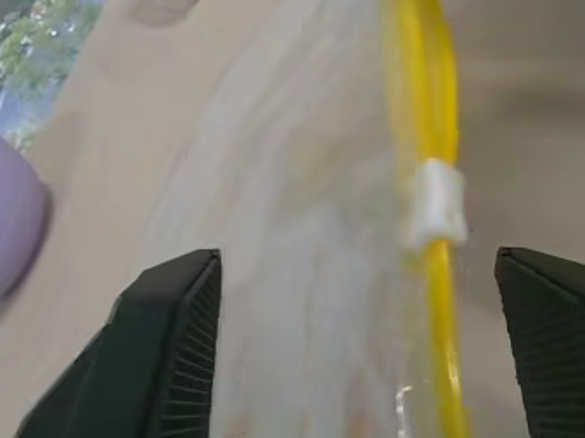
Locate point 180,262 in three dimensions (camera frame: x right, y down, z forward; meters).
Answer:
(-0.015, 0.006, 0.095)

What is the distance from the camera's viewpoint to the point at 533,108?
0.538 ft

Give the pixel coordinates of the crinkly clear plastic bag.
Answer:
(314, 231)

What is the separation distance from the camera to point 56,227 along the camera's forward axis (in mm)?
381

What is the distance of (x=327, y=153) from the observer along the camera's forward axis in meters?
0.21

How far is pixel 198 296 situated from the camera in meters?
0.08

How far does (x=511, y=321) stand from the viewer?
0.10m

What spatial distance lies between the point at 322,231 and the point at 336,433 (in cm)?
5.9

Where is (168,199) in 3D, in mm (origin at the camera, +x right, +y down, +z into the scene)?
(-50, -8, 278)

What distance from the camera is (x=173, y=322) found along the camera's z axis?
74 mm

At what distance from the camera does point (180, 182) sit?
27.6 cm

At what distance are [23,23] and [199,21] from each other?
1.380 feet

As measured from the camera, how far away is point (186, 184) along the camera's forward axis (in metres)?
0.27
